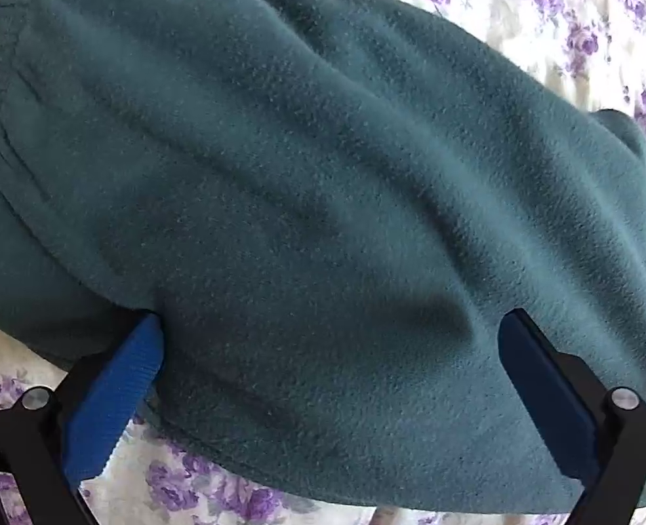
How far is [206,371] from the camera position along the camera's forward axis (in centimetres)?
9.9

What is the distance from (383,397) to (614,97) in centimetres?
17.3

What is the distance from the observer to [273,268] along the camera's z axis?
9.6 cm

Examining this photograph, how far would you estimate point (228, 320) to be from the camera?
9.6 centimetres

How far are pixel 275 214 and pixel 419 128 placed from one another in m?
0.044

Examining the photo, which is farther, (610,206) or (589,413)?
(610,206)

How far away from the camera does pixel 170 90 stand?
0.280 ft

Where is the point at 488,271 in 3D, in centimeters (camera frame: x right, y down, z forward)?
(4.5, 0.3, 10.4)

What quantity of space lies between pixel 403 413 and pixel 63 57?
12.6cm

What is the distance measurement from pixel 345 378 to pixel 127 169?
74mm

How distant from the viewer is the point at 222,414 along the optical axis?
0.328 feet

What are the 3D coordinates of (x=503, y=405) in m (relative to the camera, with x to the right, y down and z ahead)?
(0.053, 0.045, 0.108)

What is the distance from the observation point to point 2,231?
8.6cm

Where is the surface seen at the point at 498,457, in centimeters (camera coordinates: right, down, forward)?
(5.4, 6.4, 10.9)

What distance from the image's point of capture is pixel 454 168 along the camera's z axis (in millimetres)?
101

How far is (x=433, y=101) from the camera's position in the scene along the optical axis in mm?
101

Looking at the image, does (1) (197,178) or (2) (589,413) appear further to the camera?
(1) (197,178)

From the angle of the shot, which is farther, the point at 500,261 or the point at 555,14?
the point at 555,14

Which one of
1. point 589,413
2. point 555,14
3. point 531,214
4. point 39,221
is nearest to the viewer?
point 589,413

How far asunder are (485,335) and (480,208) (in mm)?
35

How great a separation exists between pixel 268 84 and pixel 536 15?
13.7 cm

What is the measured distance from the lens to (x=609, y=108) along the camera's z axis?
0.145 metres

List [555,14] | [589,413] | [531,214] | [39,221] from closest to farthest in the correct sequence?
[589,413] → [39,221] → [531,214] → [555,14]
